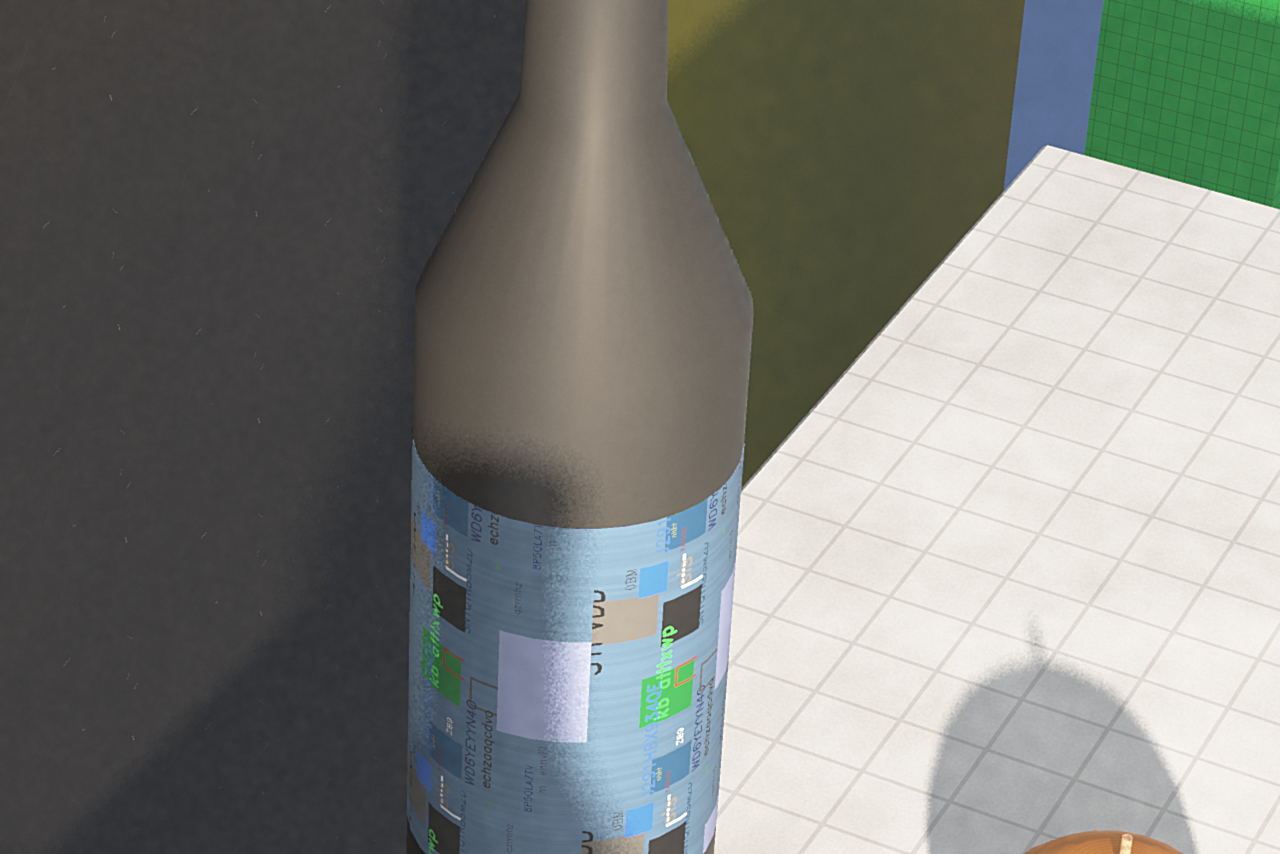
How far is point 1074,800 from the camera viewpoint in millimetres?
1010

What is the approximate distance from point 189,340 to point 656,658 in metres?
0.390

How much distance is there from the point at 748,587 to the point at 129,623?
252 millimetres

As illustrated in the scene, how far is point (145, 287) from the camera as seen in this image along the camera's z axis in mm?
1185

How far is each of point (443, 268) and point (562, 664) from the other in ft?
0.313

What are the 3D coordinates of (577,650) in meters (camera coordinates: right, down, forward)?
(-0.014, 0.050, 0.862)

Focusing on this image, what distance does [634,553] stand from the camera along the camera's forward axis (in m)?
0.850

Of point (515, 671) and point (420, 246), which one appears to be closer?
point (515, 671)

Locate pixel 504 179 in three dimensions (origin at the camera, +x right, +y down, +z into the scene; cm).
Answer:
(-2.9, -5.3, 82.4)

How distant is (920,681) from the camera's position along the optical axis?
3.446 feet

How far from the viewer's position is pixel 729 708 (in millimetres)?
1036

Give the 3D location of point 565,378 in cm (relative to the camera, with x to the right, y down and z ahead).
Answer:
(-1.6, -1.0, 82.3)

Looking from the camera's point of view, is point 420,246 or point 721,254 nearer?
point 721,254

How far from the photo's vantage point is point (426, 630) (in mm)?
883

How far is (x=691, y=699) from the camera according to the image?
0.886 meters

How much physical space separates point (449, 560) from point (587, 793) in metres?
0.067

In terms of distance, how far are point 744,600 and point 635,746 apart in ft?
0.659

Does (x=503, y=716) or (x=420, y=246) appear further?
(x=420, y=246)

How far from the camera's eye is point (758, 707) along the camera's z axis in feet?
3.404

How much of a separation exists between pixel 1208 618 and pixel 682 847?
0.762 feet

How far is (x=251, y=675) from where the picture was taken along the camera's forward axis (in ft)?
4.376
